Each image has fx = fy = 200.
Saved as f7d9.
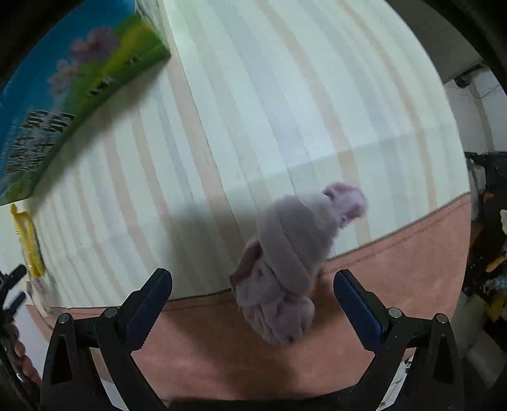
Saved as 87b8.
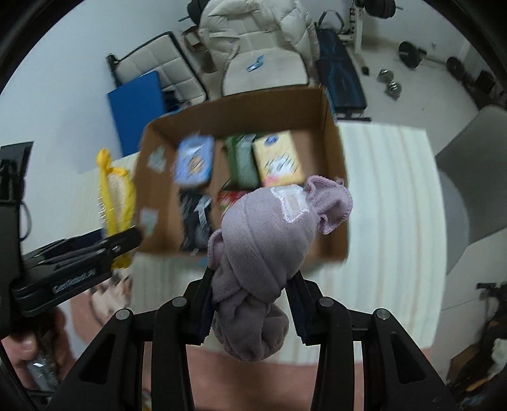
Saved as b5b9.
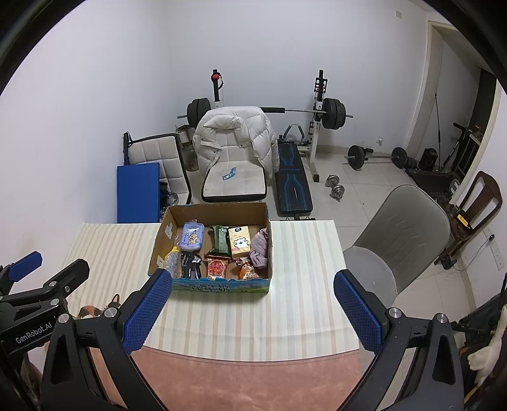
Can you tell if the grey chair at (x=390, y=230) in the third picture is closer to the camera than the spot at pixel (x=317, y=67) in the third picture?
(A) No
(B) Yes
(B) Yes
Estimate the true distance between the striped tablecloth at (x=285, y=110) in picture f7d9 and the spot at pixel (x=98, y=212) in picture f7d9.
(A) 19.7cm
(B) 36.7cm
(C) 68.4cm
(A) 19.7cm
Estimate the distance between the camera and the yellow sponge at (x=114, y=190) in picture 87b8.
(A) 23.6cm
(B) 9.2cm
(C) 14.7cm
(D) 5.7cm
(C) 14.7cm
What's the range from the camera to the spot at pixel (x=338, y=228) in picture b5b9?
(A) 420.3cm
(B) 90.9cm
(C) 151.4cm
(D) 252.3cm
(C) 151.4cm
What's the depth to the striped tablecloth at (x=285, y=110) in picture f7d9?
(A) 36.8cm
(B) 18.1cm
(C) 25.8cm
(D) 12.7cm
(D) 12.7cm
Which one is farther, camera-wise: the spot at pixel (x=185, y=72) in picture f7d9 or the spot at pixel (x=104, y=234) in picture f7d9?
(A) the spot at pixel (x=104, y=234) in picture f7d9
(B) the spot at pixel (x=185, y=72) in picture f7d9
(A) the spot at pixel (x=104, y=234) in picture f7d9
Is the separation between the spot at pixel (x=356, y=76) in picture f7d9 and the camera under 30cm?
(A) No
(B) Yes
(B) Yes
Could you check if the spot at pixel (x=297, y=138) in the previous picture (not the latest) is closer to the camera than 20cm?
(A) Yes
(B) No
(B) No
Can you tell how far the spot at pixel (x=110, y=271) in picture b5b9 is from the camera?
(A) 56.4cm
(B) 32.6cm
(A) 56.4cm
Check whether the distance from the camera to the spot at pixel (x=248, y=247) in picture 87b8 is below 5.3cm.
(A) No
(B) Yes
(A) No
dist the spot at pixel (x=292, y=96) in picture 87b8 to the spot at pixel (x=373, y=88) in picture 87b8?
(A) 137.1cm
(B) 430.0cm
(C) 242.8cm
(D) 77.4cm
(A) 137.1cm
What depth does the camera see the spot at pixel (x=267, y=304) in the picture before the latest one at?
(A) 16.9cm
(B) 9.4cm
(B) 9.4cm
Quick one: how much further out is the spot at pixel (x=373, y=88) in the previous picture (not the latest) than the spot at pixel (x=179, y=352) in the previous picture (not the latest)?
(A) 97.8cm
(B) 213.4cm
(A) 97.8cm
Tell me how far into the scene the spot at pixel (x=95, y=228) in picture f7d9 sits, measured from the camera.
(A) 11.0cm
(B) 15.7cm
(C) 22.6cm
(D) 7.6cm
(B) 15.7cm
